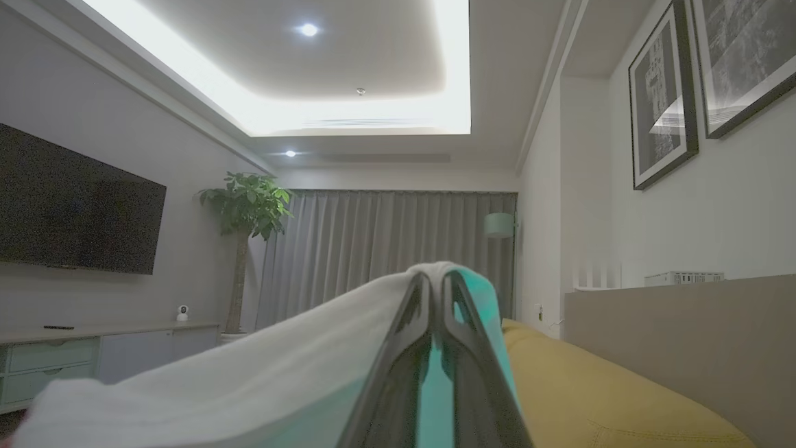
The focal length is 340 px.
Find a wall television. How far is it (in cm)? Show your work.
Location: (70, 206)
Endpoints: (70, 269), (80, 153)
Size in pixels = √((80 - 70)² + (269 - 153)²) = 116 px
Physical size ≈ 74.8 cm
Distance = focal length · physical size / size in pixels = 340 · 74.8 / 116 = 219.2 cm
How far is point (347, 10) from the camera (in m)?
2.08
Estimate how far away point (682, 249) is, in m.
1.20
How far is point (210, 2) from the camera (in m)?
2.04
